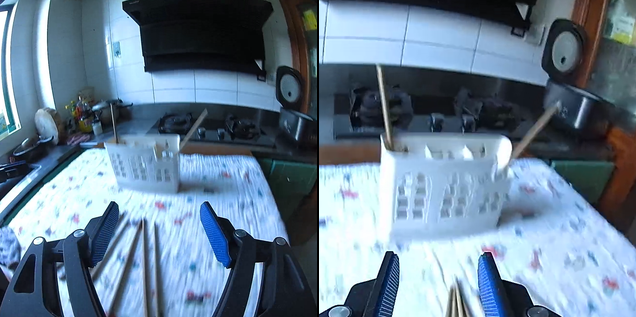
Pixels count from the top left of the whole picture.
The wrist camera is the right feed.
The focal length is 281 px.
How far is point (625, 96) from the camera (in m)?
1.057
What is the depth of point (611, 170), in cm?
105.7
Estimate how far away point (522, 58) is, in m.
1.239
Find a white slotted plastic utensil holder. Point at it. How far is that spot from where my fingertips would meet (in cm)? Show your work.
Where the fingertips would meet: at (438, 262), depth ≈ 13.1 cm
White slotted plastic utensil holder: at (448, 186), depth ≈ 36.8 cm
Ahead = object depth − fingertip depth = 36.8 − 13.1 = 23.7 cm
Right of the fingertips ≈ 1.2 cm
Down from the fingertips ≈ -4.0 cm
Total distance = √(ahead² + right² + down²) = √(23.7² + 1.2² + (-4.0)²) = 24.1 cm
